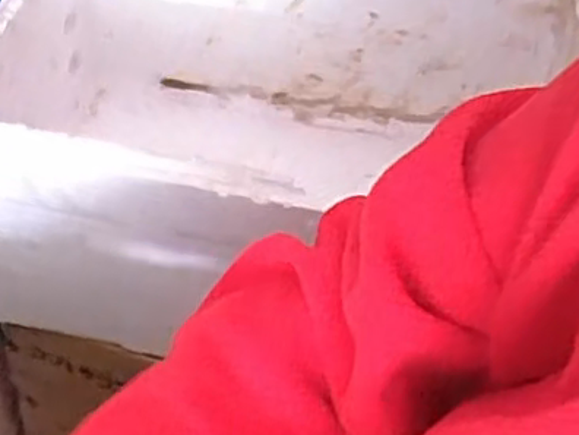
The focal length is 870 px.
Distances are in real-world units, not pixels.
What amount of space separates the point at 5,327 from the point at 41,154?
235mm

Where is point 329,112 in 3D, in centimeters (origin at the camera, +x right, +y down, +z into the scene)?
(4.3, -11.6, 94.4)

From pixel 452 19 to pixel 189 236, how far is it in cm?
36.8

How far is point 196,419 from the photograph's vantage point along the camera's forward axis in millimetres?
338

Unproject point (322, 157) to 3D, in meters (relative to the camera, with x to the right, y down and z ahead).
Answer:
(0.035, -0.066, 0.940)

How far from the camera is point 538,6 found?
2.657 feet

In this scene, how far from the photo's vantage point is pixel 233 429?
1.113ft

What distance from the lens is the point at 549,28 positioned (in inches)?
30.93

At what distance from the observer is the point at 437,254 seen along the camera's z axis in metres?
0.318

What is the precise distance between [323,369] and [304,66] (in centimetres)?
59.2

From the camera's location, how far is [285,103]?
0.949 m

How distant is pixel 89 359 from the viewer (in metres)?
0.778

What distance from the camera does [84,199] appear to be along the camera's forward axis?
0.625 meters

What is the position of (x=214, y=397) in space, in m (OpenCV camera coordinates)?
(-0.030, 0.068, 0.346)

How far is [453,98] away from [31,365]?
48.9 cm

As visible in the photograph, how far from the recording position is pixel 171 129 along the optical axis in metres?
0.942
